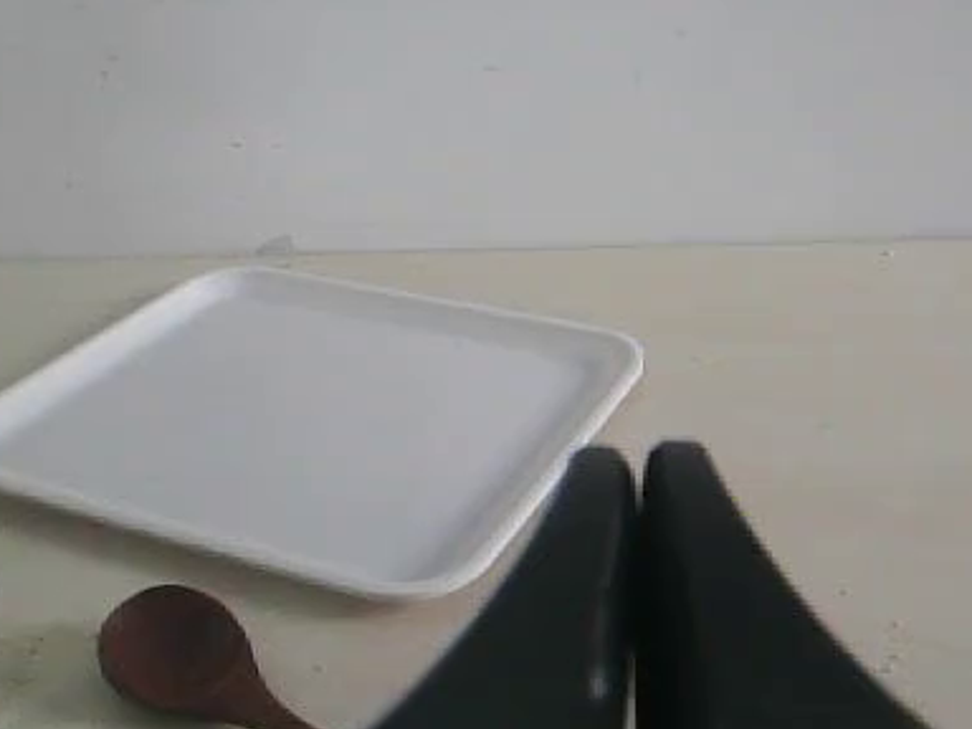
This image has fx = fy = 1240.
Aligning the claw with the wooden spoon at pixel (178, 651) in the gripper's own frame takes 14.7 cm left and 20.6 cm down.
